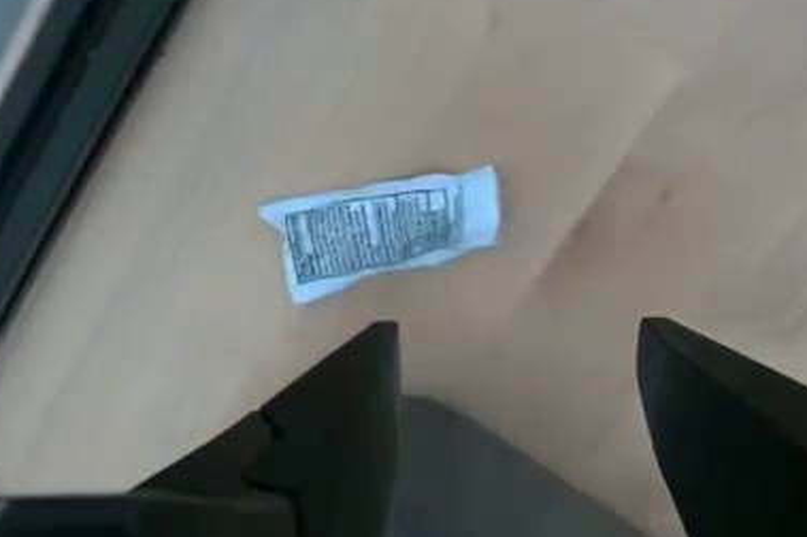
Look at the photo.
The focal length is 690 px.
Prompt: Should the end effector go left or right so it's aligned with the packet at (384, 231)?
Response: Left.

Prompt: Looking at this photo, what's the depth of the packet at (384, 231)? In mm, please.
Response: 177 millimeters.

